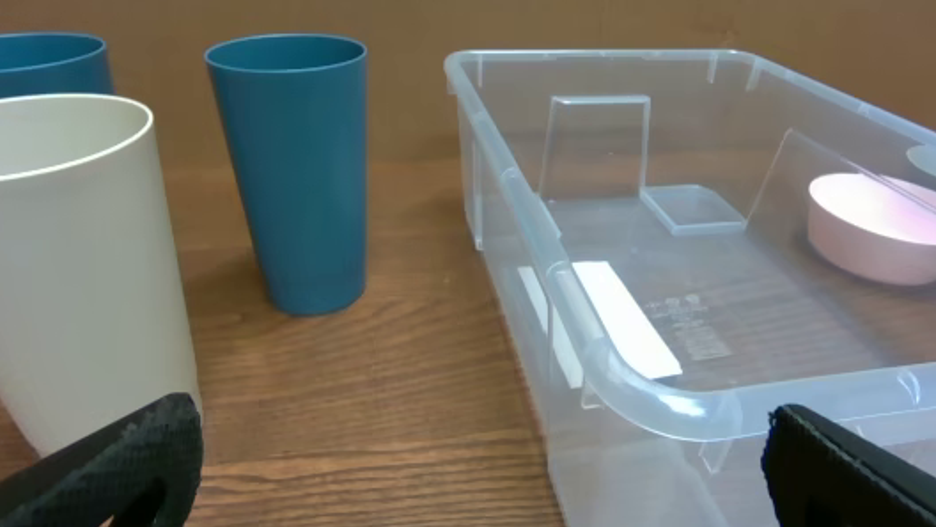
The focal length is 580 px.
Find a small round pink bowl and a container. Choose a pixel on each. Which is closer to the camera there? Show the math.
Small round pink bowl: pixel (881, 236), depth ≈ 37.0 cm
Container: pixel (646, 155), depth ≈ 52.6 cm
Depths: 37.0 < 52.6
Closer to the camera: small round pink bowl
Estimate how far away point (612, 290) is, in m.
0.41
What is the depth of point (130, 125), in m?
0.24
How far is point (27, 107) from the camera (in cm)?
24.3
